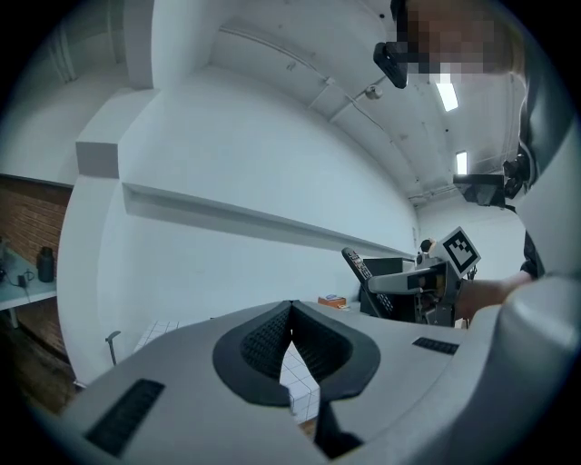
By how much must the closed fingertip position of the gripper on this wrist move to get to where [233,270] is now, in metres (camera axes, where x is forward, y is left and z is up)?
(0.781, 0.404, -0.202)

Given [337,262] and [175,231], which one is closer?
[175,231]

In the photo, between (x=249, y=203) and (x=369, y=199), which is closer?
(x=249, y=203)

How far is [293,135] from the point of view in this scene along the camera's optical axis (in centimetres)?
117.4

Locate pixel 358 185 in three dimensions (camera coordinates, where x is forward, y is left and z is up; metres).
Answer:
(1.607, -0.861, 0.613)

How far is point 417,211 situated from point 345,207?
3.955 metres

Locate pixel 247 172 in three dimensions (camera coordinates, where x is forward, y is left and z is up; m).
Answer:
(0.884, 0.304, 0.427)

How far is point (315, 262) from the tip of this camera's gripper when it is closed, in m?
1.186

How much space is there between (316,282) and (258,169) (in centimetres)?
108.7

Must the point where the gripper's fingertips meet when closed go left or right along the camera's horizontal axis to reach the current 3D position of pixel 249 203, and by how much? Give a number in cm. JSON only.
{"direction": "left", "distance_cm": 27.9}

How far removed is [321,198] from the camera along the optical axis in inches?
47.69

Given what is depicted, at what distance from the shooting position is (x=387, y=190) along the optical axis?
219.7 centimetres

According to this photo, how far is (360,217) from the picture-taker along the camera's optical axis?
4.963ft

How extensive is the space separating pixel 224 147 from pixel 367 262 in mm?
1435

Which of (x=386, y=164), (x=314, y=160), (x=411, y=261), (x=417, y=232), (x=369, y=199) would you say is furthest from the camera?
(x=417, y=232)

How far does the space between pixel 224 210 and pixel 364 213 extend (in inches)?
60.20

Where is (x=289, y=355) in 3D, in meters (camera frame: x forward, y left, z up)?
(0.485, 0.008, -0.538)

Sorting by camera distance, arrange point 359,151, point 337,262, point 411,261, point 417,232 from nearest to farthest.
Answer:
point 411,261, point 337,262, point 359,151, point 417,232

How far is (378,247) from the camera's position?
1.836 metres

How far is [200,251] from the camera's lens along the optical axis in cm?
79.8

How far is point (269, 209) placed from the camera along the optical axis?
92.4 centimetres

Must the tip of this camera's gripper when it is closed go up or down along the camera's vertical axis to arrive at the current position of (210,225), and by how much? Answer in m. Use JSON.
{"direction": "up", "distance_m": 0.106}

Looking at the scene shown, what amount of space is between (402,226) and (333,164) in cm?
216.4

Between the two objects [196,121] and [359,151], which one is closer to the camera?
[196,121]

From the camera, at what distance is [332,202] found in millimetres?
1283

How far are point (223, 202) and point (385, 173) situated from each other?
9.736 feet

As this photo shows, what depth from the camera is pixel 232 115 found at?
2.869 feet
